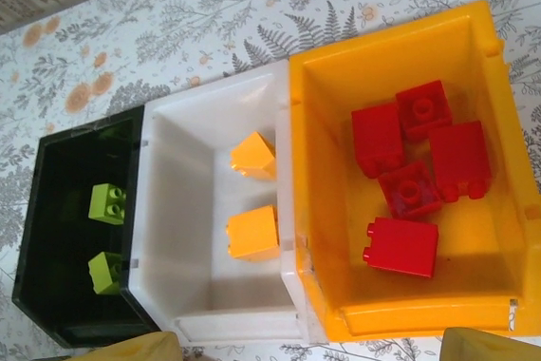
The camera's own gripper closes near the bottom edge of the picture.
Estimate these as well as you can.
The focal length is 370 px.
Question: Is the studs-up lime green plastic brick near <106, 208> positioned less than 100 millimetres from the arm's fingertips? (Y/N)
Answer: N.

Question: How far does the TCP still need to travel forward to reach the level of the red lego near <403, 244>?
Answer: 125 millimetres.

Question: Suppose you drive the end effector forward by 80 millimetres. Would you still come up short of the orange bin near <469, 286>? (Y/N)
Answer: Y.

Question: In which lateral direction, left or right, does the red lego near <403, 244> sit relative to the gripper?
Answer: Right.

